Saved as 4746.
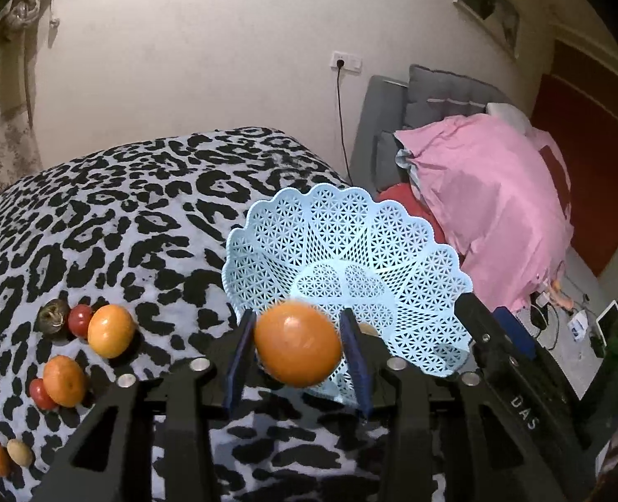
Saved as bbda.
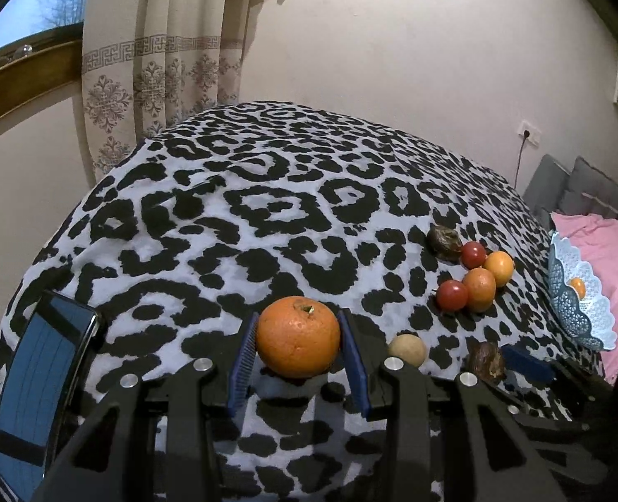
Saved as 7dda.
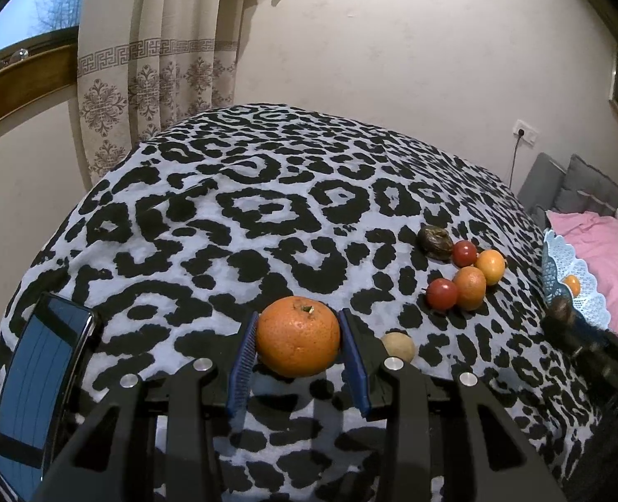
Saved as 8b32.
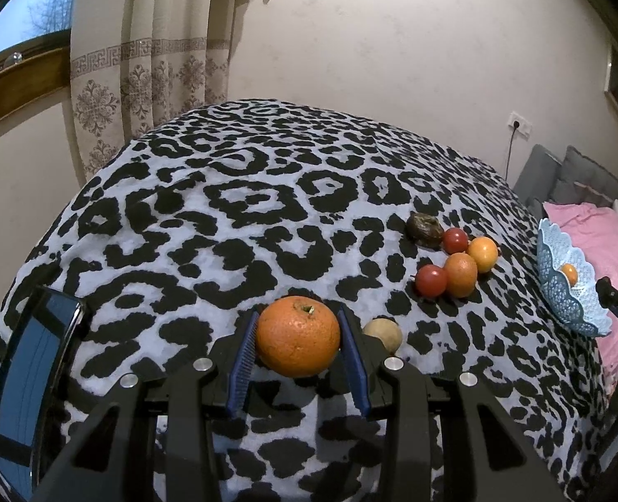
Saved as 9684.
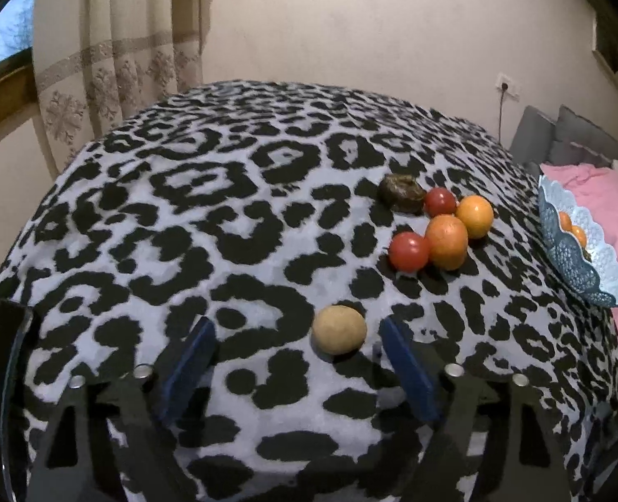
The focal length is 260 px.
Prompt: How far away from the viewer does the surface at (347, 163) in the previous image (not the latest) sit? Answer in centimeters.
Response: 31 cm

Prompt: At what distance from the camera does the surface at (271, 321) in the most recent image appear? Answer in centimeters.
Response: 13 cm

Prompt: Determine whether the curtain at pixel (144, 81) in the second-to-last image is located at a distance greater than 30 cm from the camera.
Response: yes

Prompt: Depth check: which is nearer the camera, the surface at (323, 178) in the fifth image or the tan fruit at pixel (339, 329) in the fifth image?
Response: the tan fruit at pixel (339, 329) in the fifth image

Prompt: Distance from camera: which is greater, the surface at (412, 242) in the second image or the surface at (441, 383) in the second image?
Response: the surface at (412, 242) in the second image

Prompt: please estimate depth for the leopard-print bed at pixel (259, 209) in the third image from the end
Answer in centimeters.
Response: 24 cm

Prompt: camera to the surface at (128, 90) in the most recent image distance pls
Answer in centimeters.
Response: 46 cm

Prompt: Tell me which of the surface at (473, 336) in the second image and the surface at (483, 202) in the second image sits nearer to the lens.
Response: the surface at (473, 336) in the second image

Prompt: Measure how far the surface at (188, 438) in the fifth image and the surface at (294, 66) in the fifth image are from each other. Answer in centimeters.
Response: 124 cm

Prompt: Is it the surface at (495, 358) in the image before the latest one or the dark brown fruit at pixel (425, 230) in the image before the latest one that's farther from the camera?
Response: the dark brown fruit at pixel (425, 230) in the image before the latest one

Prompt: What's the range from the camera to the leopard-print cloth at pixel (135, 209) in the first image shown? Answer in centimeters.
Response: 25 cm

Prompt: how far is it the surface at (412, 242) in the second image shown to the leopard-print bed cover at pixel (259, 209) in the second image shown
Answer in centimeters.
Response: 15 cm

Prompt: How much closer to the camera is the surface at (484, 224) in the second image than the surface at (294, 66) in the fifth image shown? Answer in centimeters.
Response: 62 cm

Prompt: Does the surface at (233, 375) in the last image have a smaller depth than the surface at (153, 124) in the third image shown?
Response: yes

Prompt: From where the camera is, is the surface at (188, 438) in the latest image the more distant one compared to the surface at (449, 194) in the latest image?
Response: no

